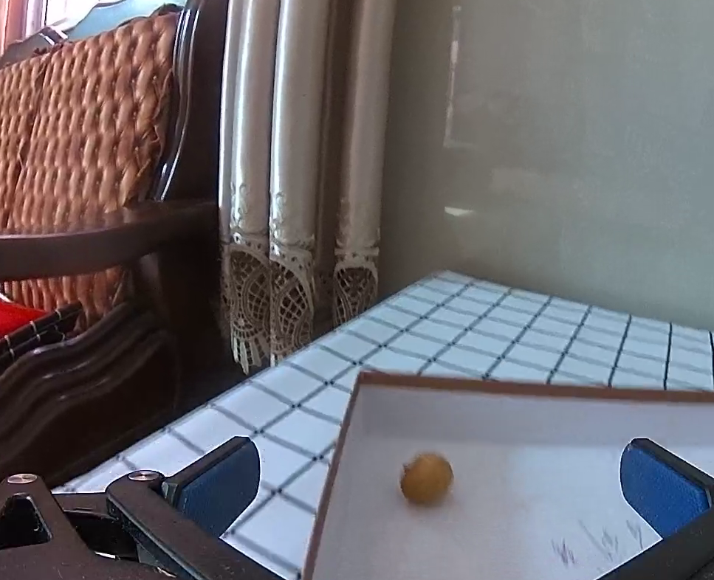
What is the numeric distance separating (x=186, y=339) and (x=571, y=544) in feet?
2.052

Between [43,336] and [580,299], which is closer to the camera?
[580,299]

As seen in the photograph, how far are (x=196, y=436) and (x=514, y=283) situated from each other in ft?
1.499

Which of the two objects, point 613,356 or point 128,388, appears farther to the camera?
point 128,388

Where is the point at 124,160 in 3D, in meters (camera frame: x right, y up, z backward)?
(-0.346, 0.189, -0.747)

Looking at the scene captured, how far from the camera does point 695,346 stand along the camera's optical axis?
488 millimetres

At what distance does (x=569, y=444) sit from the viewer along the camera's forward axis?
1.066 feet

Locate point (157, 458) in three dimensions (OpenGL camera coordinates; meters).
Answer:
(-0.125, -0.101, -0.313)

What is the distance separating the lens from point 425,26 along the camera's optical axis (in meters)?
0.655

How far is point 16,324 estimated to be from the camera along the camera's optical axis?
0.718 m

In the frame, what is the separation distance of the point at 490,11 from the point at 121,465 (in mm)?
619

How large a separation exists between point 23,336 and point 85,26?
0.650 m

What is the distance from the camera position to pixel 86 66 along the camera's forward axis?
0.839 m

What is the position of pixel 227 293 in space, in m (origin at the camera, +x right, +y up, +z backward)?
(-0.173, -0.004, -0.722)

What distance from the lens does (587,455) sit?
0.316m

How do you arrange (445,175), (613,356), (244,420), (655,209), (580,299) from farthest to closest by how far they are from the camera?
1. (445,175)
2. (580,299)
3. (655,209)
4. (613,356)
5. (244,420)

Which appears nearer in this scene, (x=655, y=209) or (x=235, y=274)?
(x=655, y=209)

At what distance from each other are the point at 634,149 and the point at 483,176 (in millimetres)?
189

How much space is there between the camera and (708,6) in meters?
0.462

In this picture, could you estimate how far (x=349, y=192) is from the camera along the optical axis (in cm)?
66.7

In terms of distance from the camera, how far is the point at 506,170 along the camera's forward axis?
0.643m

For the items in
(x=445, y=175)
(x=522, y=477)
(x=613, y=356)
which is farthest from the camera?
(x=445, y=175)

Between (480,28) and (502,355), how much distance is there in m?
0.411
